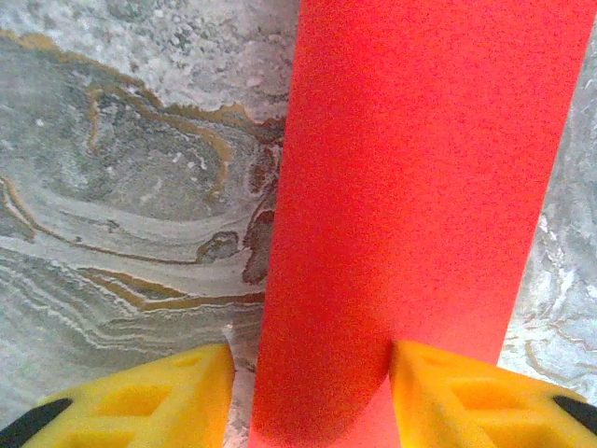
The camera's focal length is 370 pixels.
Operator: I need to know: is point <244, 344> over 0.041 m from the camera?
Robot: yes
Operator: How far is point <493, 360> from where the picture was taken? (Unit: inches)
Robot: 4.6
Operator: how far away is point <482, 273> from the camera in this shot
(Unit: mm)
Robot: 106
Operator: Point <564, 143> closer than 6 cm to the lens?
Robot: no
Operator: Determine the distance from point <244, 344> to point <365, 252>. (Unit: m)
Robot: 0.039
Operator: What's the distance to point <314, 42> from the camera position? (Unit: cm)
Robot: 7.2
